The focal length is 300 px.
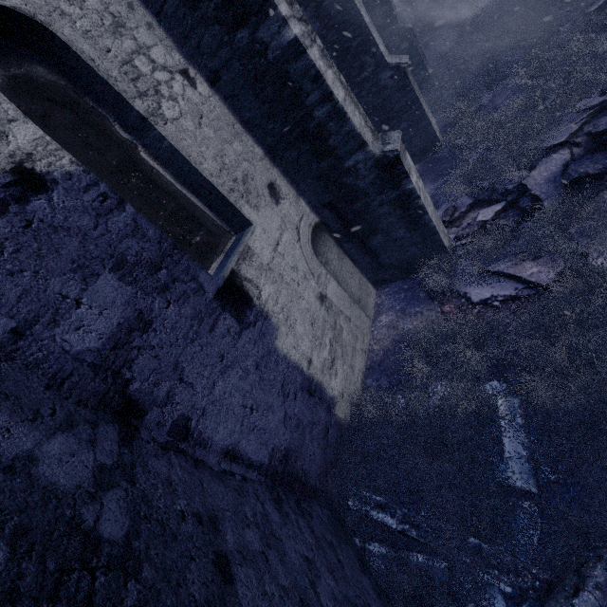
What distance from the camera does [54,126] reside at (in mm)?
2674

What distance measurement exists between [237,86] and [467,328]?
4.22m

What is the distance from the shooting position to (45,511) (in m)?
1.31

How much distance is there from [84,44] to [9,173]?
62.2 inches

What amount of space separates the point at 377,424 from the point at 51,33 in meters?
4.97

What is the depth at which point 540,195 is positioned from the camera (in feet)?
14.5

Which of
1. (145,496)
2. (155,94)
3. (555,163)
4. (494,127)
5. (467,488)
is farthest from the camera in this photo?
(494,127)

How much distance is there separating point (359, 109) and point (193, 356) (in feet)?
12.6

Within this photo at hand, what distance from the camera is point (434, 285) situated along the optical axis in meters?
5.04

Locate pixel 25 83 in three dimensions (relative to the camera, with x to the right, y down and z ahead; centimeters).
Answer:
(-237, -187, 258)

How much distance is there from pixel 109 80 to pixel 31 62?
0.60 m

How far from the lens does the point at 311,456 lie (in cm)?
354

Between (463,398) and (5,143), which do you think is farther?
(463,398)

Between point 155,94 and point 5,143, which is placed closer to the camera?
point 5,143

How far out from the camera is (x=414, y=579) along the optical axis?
2783 millimetres

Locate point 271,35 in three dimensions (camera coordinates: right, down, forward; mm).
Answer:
(-351, -2961, 3354)

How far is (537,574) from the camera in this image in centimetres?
236

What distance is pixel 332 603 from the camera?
220 cm

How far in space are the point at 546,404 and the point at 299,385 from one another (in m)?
2.51

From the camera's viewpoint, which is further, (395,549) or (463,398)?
(463,398)

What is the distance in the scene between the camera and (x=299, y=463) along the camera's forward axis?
11.1 feet

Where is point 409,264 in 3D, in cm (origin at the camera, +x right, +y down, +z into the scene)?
(187, -70, 536)

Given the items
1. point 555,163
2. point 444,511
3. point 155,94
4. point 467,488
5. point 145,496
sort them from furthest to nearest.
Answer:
point 555,163
point 155,94
point 467,488
point 444,511
point 145,496
